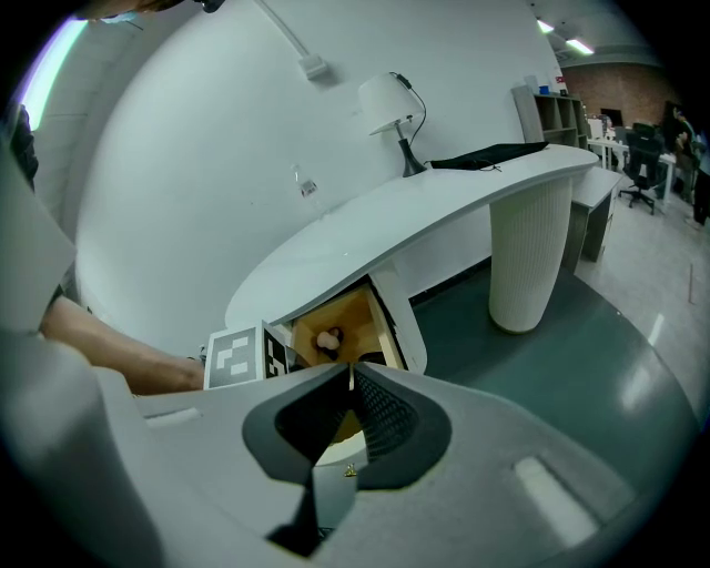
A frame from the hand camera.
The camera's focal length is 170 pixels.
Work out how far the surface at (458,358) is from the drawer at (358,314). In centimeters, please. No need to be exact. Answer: About 62 cm.
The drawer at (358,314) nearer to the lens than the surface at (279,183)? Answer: Yes.
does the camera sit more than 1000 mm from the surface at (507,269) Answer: No.
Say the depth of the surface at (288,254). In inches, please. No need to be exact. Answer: About 19 in.
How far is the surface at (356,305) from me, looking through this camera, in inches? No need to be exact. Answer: About 17 in.
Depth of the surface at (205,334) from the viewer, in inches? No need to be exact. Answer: About 40 in.
